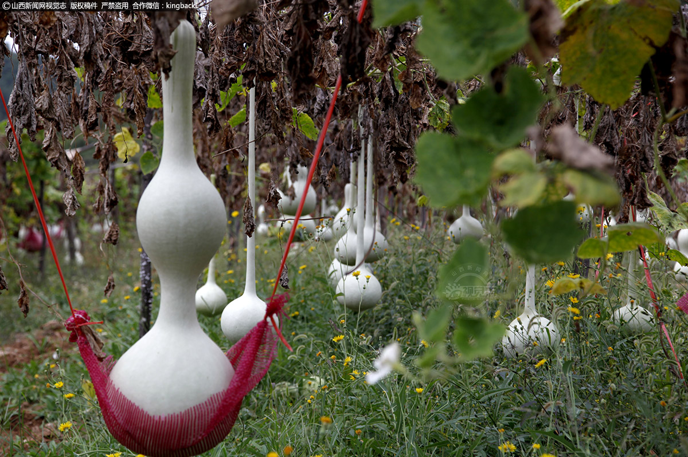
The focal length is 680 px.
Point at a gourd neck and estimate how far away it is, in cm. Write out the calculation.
Position in the image: (179, 100)
Endpoints: (175, 164), (183, 20)
Size in the image = √((183 − 175)² + (164 − 20)²) = 144 px
Actual size ≈ 25.5 cm
Depth = focal length × actual size ÷ size in the image = 680 × 25.5 ÷ 144 = 120.4 cm
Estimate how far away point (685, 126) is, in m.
2.003
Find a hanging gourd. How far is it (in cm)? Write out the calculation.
Position in the image: (176, 263)
Endpoints: (171, 412), (184, 21)
Size in the image = √((184 − 171)² + (412 − 21)²) = 391 px
Actual size ≈ 68.8 cm
Depth = focal length × actual size ÷ size in the image = 680 × 68.8 ÷ 391 = 119.7 cm
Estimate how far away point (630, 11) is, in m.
0.981
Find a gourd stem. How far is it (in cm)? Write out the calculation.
Position in the image: (251, 195)
Endpoints: (250, 292), (254, 86)
Size in the image = √((254 − 250)² + (292 − 86)²) = 206 px
Actual size ≈ 56.3 cm
Depth = focal length × actual size ÷ size in the image = 680 × 56.3 ÷ 206 = 185.8 cm
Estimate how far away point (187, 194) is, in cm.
116.9
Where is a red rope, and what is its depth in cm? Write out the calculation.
Position in the image: (656, 301)
Endpoints: (630, 206), (681, 378)
Size in the image = √((681 − 630)² + (378 − 206)²) = 179 px
Actual size ≈ 55.9 cm
Depth = focal length × actual size ÷ size in the image = 680 × 55.9 ÷ 179 = 212.4 cm
